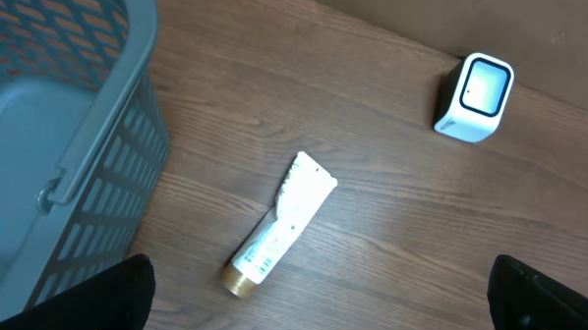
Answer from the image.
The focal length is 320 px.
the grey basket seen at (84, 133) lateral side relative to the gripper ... left
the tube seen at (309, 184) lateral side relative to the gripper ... left
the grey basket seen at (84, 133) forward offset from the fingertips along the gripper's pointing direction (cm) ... 11
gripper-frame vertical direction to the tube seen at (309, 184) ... down
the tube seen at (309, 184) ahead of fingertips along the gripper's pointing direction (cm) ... 33
